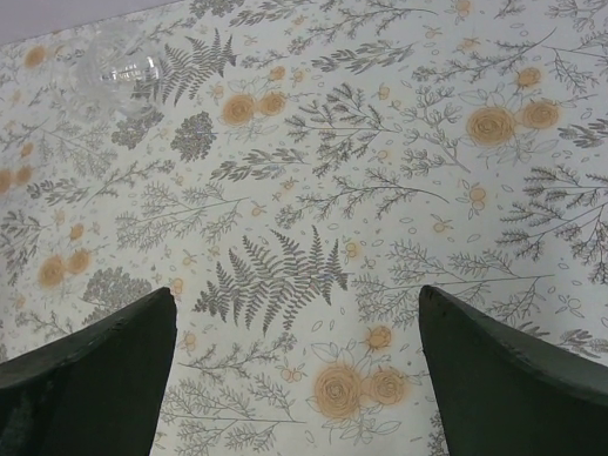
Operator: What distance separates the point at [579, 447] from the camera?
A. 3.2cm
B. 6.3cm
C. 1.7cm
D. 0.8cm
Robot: B. 6.3cm
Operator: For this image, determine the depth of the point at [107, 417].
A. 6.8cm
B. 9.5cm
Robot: B. 9.5cm
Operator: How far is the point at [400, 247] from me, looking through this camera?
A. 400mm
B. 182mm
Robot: A. 400mm
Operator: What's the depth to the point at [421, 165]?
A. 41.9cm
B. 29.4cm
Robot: A. 41.9cm
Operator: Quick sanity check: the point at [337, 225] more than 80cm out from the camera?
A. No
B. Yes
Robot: A. No
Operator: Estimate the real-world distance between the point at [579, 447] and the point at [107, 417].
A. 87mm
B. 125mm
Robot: A. 87mm
